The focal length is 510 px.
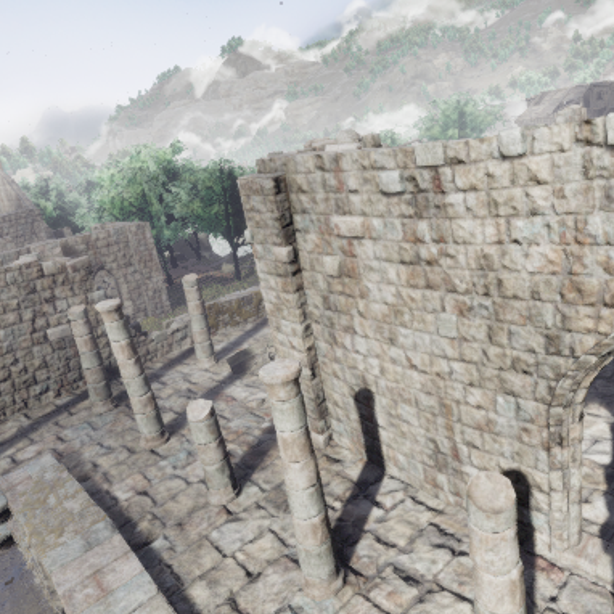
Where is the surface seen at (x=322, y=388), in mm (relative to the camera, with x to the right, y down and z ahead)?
(418, 1881, 12300)

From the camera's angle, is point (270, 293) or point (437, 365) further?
point (270, 293)

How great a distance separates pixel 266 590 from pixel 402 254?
20.1 feet

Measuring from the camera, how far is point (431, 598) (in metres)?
8.19

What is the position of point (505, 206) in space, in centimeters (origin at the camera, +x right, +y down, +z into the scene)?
(289, -146, 711)

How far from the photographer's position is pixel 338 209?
32.2 feet

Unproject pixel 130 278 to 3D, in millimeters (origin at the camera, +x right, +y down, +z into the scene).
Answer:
(-10254, -1782, 31801)

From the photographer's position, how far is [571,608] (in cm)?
744

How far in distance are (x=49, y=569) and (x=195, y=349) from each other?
30.9ft

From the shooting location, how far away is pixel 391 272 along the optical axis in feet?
30.4

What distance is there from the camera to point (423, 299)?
889 centimetres

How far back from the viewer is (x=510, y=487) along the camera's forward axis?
5.28 m

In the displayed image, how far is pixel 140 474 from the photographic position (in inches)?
512

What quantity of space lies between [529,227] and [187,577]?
8317mm

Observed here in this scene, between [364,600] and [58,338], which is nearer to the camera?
[364,600]

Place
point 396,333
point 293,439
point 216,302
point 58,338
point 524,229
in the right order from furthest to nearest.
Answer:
point 216,302 → point 58,338 → point 396,333 → point 293,439 → point 524,229

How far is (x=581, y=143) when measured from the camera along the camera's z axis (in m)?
6.02

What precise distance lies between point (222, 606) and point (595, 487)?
706 centimetres

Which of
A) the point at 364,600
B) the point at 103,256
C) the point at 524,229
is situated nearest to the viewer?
the point at 524,229

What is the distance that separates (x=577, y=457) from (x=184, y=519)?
306 inches

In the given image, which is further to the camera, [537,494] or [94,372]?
[94,372]

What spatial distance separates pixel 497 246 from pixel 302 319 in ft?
17.0

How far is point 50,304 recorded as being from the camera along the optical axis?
1795 centimetres
